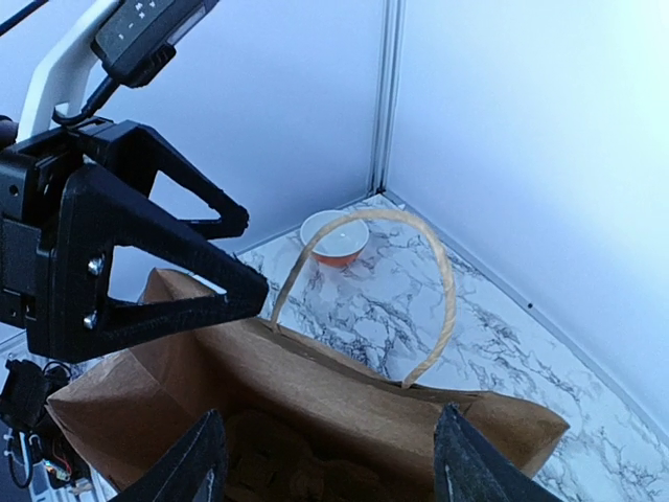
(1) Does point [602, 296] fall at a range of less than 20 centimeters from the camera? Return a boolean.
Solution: false
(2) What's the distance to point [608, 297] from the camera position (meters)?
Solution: approximately 0.440 meters
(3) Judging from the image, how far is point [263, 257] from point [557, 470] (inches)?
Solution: approximately 23.4 inches
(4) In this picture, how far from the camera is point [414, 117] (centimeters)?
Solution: approximately 66.7 centimeters
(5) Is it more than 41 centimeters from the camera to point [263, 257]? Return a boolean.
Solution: true
